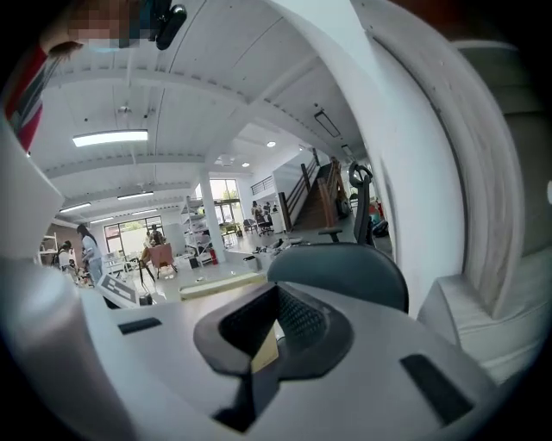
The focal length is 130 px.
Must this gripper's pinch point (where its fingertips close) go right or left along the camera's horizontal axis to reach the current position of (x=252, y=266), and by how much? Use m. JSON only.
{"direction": "left", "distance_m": 0.405}

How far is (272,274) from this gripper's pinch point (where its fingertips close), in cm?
37.5

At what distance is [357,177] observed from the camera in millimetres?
770

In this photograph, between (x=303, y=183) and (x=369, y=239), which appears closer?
(x=369, y=239)

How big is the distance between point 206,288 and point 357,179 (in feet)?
3.03

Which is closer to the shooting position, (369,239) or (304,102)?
(369,239)

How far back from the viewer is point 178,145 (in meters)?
2.12

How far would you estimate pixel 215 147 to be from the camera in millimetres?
2461

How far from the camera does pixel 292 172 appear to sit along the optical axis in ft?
14.49

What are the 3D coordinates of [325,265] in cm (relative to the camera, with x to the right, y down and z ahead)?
(13.3, 12.4, 33.4)

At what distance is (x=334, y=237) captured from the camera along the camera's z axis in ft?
3.99

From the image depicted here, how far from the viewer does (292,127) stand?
233.5 centimetres

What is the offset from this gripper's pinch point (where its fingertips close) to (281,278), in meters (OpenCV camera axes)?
(0.024, 0.143, 0.313)

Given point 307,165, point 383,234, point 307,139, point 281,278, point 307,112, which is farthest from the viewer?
point 307,165

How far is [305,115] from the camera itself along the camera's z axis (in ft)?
7.13

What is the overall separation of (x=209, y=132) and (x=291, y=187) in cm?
282.6

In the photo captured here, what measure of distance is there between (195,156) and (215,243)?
2224 mm

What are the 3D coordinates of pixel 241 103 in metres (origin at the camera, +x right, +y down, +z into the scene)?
(-0.495, -1.667, 1.469)

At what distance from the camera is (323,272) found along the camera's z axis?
0.33 m

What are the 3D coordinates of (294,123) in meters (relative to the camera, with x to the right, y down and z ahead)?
(0.362, -1.970, 2.291)

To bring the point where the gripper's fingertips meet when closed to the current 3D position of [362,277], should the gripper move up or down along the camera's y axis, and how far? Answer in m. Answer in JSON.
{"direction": "down", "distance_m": 0.080}

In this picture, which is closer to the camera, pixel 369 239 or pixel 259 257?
pixel 369 239

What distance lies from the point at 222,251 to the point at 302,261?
129.18 inches

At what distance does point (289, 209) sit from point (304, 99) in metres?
2.79

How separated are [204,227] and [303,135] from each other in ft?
11.34

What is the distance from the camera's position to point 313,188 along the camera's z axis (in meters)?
4.76

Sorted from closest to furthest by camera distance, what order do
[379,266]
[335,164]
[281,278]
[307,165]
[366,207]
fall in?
[379,266] → [281,278] → [366,207] → [335,164] → [307,165]
